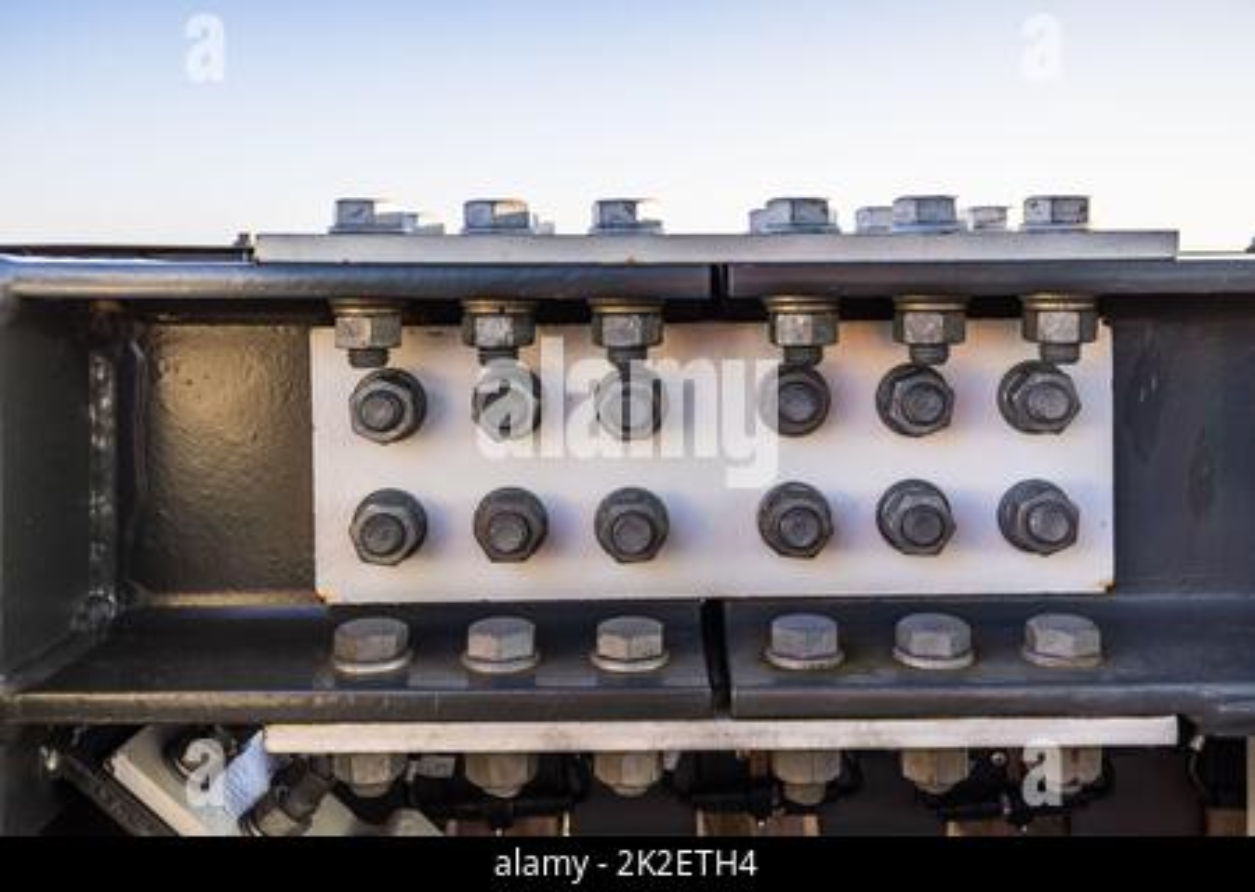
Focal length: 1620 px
How long do you think the hex bolt head seen at (x=793, y=216) is, in m?
~0.04 m

What is the Euclidean distance between the galvanized bolt seen at (x=932, y=642) and the hex bolt head seen at (x=793, y=216), in m?
~0.22 m

